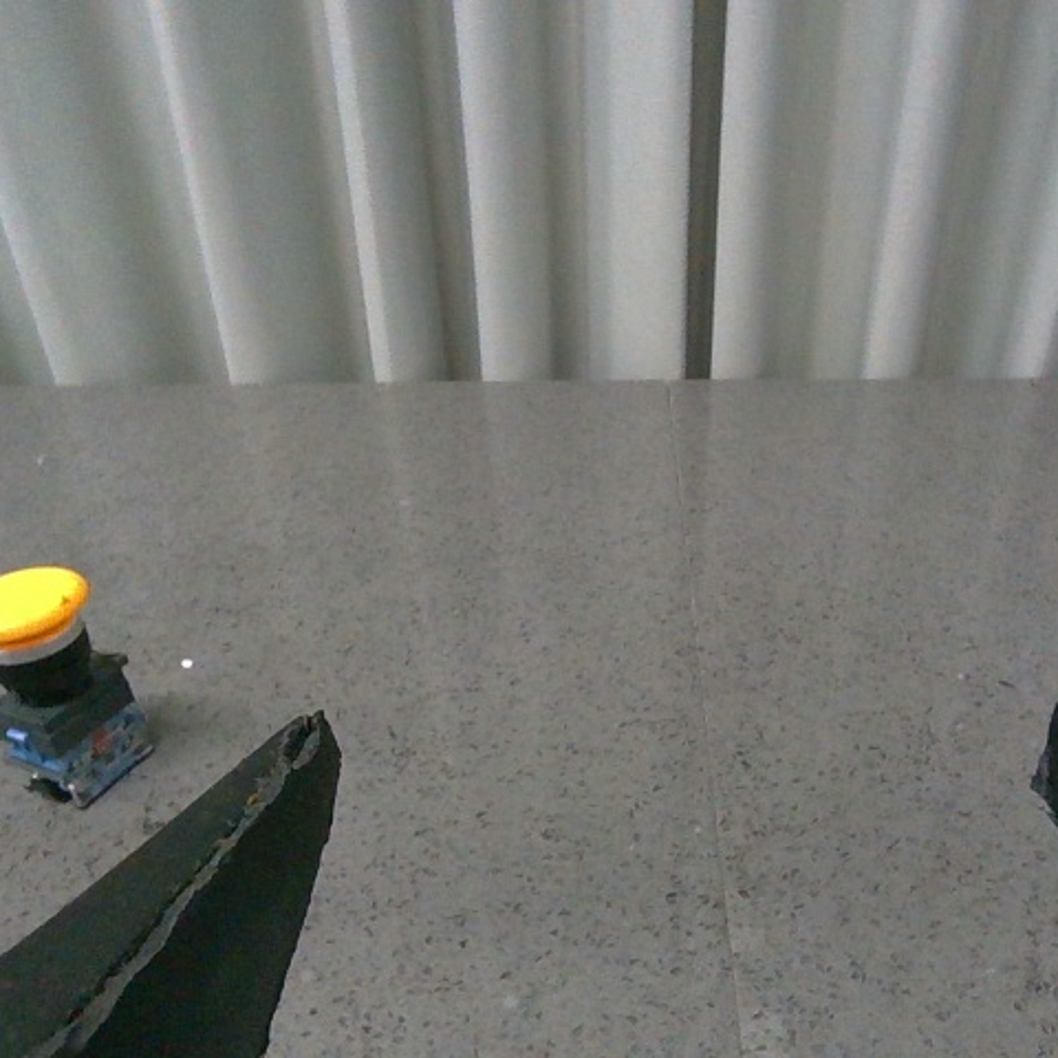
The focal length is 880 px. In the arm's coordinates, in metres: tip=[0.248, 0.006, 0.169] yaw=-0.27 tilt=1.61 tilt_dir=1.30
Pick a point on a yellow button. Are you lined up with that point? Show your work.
Yellow button: pixel (23, 607)
Where the gripper would land, going straight down: below the picture
Offset right in the picture ≈ -0.194 m
Offset up in the picture ≈ 0.158 m
Picture right, in the arm's axes = (cos(yaw), sin(yaw)) = (cos(-0.27), sin(-0.27)) = (0.964, -0.267)
Picture up, in the arm's axes = (-sin(yaw), cos(yaw)) = (0.267, 0.964)
Move = offset right × picture right + offset up × picture up = -0.194 × (0.964, -0.267) + 0.158 × (0.267, 0.964) = (-0.145, 0.204) m
Target = tip + move = (0.248, 0.006) + (-0.145, 0.204) = (0.103, 0.210) m
Length of the move = √((-0.145)² + 0.204²) = 0.250 m
Lined up (within 0.02 m)? 0.250 ≥ 0.02, so no
